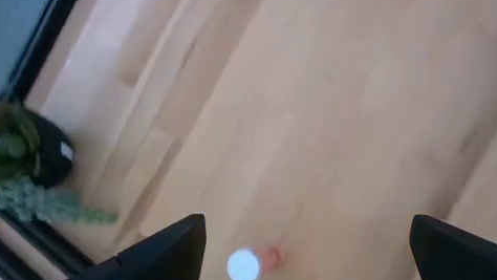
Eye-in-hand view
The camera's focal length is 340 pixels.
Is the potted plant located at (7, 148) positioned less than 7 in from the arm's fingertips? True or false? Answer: False.
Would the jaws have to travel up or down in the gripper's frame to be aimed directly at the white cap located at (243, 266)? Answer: Down.
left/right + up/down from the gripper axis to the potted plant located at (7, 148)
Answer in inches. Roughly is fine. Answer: Left by 10 in, down by 1 in.
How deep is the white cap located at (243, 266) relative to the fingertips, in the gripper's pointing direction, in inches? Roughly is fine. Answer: 5 in.
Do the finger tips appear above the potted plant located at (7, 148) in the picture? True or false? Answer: False.
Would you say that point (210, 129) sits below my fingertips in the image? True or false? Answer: False.
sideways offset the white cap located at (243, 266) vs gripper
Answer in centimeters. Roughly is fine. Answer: Left by 4 cm.
